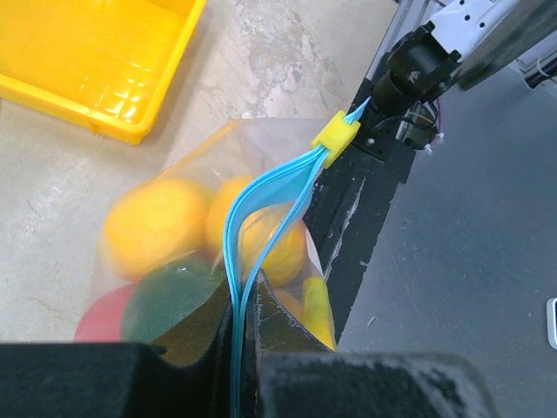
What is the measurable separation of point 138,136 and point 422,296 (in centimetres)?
42.2

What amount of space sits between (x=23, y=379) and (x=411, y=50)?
0.519 m

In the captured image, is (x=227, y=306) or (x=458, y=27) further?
(x=458, y=27)

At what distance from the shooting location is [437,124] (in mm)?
613

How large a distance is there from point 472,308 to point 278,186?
1.712ft

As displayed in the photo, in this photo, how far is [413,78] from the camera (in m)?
0.479

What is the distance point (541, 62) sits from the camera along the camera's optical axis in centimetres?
71.9

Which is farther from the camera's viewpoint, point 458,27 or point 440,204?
point 440,204

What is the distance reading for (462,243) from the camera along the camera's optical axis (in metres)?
0.565

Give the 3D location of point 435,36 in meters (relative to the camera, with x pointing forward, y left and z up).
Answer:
(0.449, -0.187, 0.206)

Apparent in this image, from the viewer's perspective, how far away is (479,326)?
0.530 meters

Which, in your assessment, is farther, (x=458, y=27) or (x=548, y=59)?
(x=548, y=59)

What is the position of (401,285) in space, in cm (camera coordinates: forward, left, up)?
(51.1, -16.7, -10.3)

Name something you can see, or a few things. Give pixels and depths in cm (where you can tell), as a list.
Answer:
- red apple (100, 319)
- yellow slider (335, 138)
- zipper (263, 205): 12.1 cm
- food (154, 228)
- green avocado (170, 304): 15.2 cm

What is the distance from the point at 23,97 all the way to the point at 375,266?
18.34 inches

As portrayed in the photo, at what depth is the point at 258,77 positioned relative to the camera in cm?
54.8

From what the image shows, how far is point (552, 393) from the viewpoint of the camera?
0.537 metres

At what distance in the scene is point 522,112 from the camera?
70.3 centimetres
